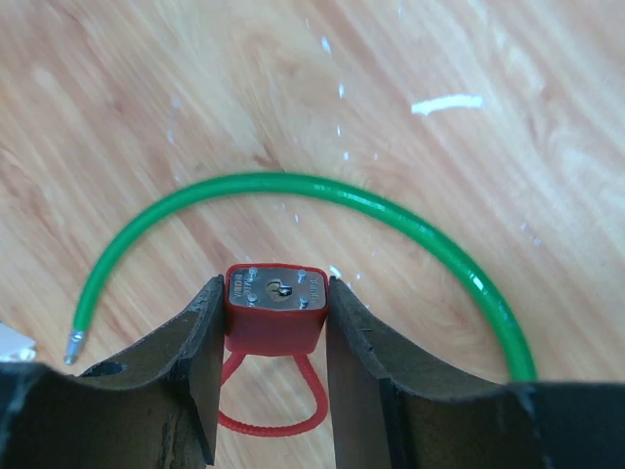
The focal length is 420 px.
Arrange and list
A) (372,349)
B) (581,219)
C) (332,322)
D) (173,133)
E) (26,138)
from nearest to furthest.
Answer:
(372,349), (332,322), (581,219), (173,133), (26,138)

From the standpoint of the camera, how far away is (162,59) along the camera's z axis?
255mm

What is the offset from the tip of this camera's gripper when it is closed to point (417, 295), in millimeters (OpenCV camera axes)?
(69, 15, 88)

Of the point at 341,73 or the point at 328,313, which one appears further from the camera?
the point at 341,73

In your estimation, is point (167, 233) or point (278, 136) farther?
point (167, 233)

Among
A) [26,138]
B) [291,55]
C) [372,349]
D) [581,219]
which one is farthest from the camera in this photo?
[26,138]

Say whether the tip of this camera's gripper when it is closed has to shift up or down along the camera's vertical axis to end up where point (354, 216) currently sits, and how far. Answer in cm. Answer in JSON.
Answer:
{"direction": "up", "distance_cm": 2.9}

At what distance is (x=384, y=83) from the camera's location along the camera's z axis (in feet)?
0.741

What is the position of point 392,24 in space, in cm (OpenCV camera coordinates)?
(4.1, -10.8, 22.1)

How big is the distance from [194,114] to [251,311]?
16.8cm

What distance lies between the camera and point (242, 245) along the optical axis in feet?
0.849

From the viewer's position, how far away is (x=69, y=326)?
303mm

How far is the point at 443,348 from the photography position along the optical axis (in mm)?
237

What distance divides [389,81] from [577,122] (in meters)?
0.091

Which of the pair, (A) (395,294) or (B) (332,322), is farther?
(A) (395,294)

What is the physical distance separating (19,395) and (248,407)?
264 millimetres

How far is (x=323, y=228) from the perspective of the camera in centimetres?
24.5

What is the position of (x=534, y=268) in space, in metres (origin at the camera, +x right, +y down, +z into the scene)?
(0.112, 0.017, 0.220)

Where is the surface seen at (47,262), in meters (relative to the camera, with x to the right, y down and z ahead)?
(-0.198, 0.021, 0.301)

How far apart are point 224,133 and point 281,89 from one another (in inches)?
1.71

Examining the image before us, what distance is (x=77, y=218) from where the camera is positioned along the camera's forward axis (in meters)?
0.288

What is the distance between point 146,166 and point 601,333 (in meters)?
0.272

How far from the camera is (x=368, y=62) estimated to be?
0.226m

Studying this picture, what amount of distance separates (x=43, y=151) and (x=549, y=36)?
0.316 m

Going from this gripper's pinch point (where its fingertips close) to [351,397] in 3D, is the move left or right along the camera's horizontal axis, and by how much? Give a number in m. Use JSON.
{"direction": "right", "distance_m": 0.020}

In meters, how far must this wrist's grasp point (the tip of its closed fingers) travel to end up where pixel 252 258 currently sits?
0.113

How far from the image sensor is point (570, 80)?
205 millimetres
